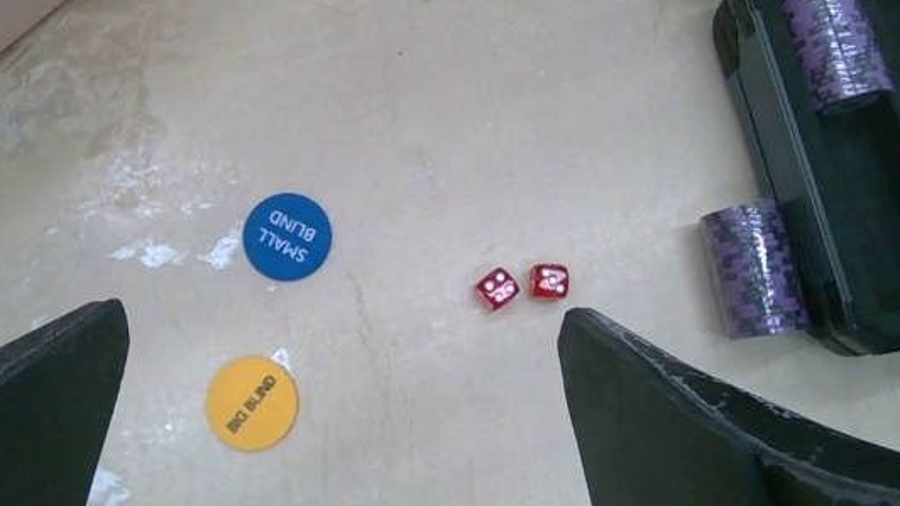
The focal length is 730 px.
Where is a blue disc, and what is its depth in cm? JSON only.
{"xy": [288, 239], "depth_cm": 40.5}
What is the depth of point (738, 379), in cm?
39.2
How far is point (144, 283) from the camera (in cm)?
40.1
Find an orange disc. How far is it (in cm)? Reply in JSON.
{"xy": [251, 405], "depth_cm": 38.4}
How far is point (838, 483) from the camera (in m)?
0.063
